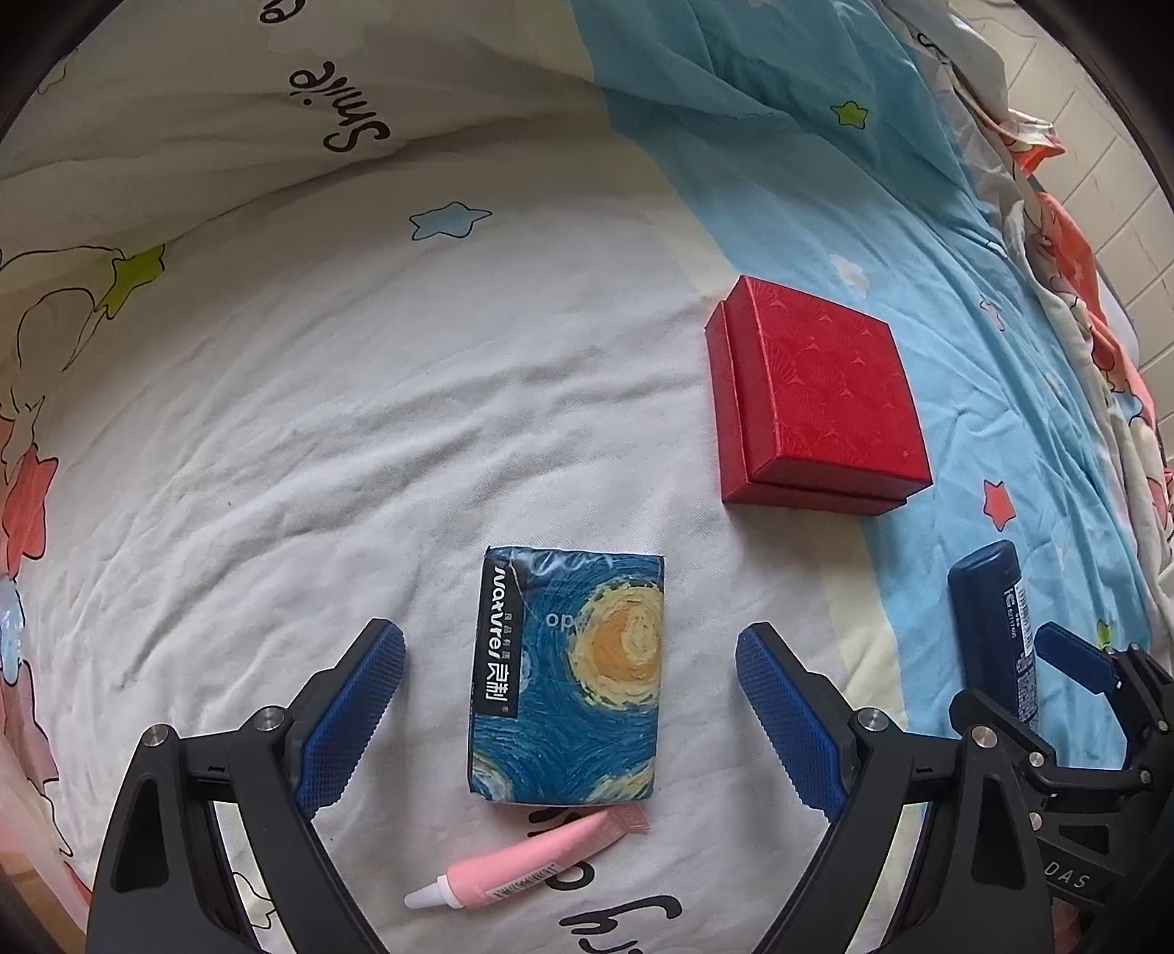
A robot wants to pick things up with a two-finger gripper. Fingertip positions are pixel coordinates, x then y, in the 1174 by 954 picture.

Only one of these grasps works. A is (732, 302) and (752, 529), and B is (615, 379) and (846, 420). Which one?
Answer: A

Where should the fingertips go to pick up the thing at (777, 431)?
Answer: [[714, 296], [751, 532]]

